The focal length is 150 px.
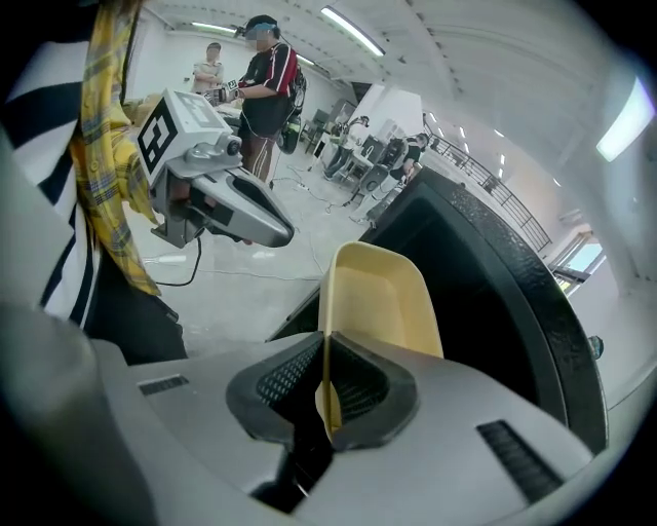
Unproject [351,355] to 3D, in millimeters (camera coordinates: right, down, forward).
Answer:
(13, 56, 83)

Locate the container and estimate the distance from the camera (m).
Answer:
[380, 299], 0.173 m

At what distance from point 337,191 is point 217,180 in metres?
3.295

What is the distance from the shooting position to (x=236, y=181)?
0.473ft

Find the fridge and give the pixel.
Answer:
[494,307]

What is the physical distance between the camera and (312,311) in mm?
382

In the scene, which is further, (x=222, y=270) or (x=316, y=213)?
(x=316, y=213)

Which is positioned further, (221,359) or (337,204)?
(337,204)

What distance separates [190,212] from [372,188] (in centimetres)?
234.5

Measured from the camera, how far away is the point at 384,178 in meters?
1.939

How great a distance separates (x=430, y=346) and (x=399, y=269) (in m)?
0.092

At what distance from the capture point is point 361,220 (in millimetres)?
2648

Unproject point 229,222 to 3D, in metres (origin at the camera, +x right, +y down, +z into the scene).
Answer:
(-0.091, -0.034, 0.125)

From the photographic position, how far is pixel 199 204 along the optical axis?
11.4cm

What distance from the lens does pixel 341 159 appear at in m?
3.330

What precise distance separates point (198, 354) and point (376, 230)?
1.020 meters

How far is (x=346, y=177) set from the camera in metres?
3.523

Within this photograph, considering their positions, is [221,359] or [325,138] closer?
[221,359]

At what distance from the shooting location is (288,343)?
3.51 inches
